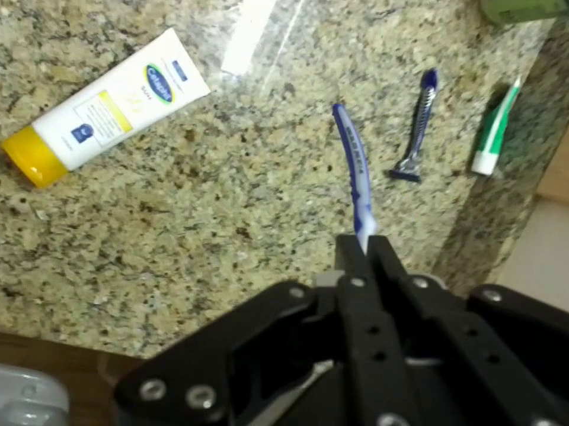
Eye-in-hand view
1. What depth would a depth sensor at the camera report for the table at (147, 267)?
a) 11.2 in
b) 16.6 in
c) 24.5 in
b) 16.6 in
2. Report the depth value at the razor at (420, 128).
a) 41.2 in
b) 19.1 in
b) 19.1 in
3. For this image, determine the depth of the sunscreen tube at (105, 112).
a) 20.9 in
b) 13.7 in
b) 13.7 in
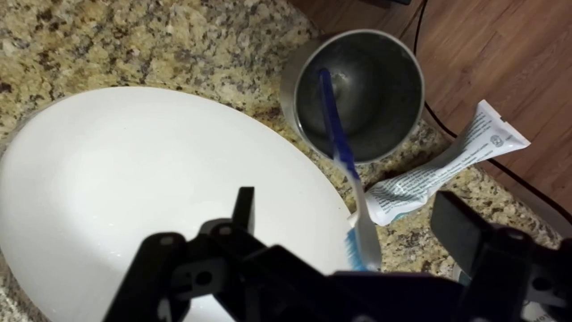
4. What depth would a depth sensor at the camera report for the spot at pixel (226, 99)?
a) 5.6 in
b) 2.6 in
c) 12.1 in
c) 12.1 in
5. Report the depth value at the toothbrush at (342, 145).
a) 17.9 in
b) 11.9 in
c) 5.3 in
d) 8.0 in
d) 8.0 in
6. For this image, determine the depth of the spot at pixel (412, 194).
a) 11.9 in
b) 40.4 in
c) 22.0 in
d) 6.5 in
a) 11.9 in
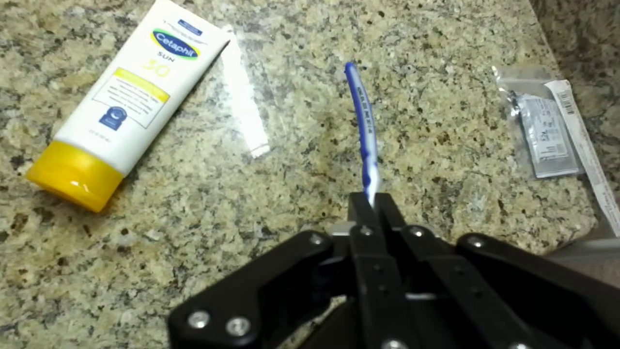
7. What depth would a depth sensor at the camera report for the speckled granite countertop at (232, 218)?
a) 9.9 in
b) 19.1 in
a) 9.9 in
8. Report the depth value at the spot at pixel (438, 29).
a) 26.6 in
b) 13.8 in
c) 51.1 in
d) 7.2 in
b) 13.8 in
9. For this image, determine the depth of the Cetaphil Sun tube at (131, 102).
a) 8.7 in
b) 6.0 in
a) 8.7 in
